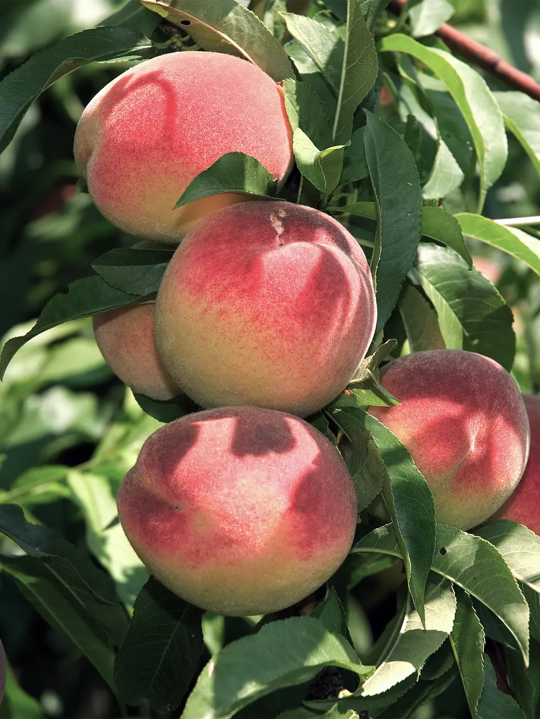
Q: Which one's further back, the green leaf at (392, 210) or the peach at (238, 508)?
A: The green leaf.
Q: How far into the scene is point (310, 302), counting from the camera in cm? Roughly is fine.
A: About 40 cm.
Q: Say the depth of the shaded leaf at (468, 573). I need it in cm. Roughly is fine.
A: About 41 cm.
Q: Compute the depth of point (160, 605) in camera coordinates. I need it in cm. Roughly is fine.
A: About 44 cm.
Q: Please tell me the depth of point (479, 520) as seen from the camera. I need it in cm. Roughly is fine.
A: About 44 cm.
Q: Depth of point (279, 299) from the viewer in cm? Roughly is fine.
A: About 39 cm.
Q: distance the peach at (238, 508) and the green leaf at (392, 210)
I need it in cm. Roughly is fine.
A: About 13 cm.
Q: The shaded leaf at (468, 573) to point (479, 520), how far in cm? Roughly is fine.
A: About 3 cm.
